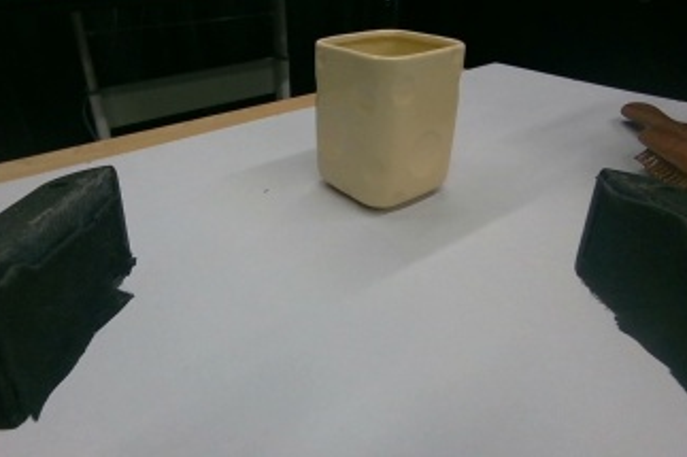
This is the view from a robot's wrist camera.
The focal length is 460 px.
- the cup located at <388, 71> breadth: 0.10 metres.
- the cup located at <388, 71> distance to camera: 0.28 metres.
